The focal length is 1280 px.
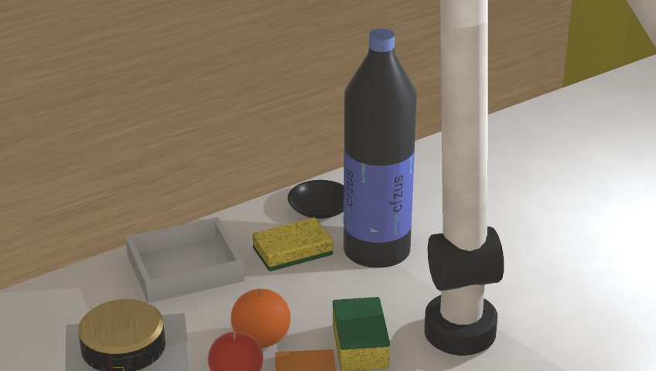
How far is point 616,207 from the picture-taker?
175.6 cm

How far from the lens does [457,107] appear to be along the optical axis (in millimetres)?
1372

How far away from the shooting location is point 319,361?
1.48 meters

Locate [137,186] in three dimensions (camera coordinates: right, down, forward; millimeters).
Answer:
(-503, 3, 3363)

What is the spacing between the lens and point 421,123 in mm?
3640

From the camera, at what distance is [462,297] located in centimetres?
146.6

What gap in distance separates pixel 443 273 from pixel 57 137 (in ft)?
7.64

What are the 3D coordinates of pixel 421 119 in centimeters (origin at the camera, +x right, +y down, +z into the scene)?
(26.7, -19.0, 365.8)

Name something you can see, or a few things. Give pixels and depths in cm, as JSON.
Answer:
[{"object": "bowl", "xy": [317, 199], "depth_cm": 176.7}, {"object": "bottle", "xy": [379, 157], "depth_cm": 154.9}]

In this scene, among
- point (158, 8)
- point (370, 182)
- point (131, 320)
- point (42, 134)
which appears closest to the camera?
point (131, 320)

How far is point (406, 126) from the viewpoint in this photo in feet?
5.05

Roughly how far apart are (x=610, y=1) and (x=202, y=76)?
4.504ft

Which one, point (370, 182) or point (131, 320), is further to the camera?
point (370, 182)

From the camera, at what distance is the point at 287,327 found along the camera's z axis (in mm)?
1491

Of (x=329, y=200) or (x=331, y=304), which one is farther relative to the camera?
(x=329, y=200)

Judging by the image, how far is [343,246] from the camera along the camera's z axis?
5.476ft

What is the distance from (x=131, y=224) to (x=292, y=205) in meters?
1.55

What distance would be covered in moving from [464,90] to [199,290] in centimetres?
45.0
